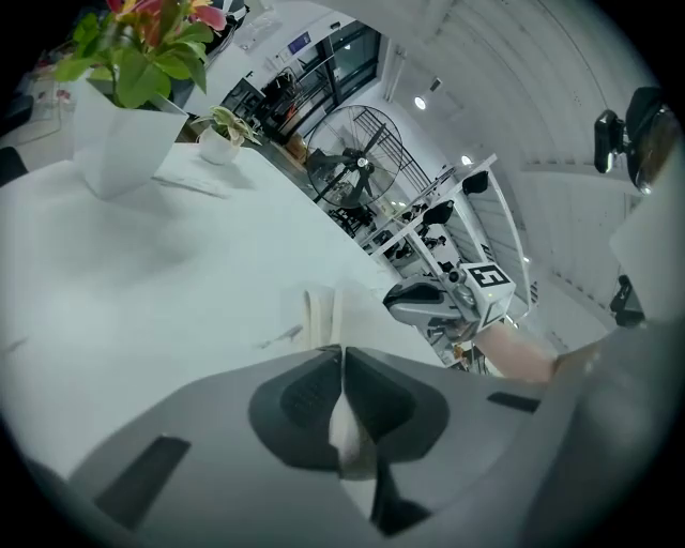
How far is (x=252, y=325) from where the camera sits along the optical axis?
0.334 feet

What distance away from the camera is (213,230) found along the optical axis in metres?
0.121

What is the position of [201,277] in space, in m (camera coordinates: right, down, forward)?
(-0.096, 0.005, 0.090)

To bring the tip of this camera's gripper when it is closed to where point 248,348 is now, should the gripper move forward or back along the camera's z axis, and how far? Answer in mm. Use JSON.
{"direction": "back", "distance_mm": 21}

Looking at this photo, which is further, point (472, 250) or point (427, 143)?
point (427, 143)

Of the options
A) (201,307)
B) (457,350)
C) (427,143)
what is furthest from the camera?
(427,143)

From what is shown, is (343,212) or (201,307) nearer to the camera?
(201,307)

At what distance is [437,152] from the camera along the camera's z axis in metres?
5.149

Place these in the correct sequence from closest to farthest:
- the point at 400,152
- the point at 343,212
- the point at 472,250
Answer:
1. the point at 400,152
2. the point at 472,250
3. the point at 343,212

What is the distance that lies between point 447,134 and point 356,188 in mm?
6372

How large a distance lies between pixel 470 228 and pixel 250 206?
4.976 ft

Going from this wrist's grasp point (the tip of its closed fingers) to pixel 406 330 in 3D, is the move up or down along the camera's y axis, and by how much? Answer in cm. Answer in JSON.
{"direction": "down", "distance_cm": 10.2}

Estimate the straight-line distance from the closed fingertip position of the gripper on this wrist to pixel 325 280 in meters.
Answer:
0.130

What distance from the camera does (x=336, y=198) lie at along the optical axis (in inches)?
50.21

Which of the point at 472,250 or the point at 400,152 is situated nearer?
the point at 400,152

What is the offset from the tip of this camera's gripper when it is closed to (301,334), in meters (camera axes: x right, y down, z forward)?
(-0.043, 0.002, 0.022)

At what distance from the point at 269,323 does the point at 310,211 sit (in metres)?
0.348

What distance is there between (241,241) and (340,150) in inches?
47.61

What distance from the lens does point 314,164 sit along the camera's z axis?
100.0 centimetres

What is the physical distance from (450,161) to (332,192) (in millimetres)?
7054

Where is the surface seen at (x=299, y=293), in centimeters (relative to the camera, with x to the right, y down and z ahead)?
(-4.5, 2.4, 16.6)

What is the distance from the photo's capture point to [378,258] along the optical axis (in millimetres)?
1406

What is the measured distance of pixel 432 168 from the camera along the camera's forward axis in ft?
18.176

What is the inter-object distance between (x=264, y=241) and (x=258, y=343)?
0.118 m

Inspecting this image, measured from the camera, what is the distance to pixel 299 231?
26.6 centimetres

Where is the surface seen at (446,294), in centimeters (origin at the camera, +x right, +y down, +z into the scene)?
(15.9, 3.7, 22.0)

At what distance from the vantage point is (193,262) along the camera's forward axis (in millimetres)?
90
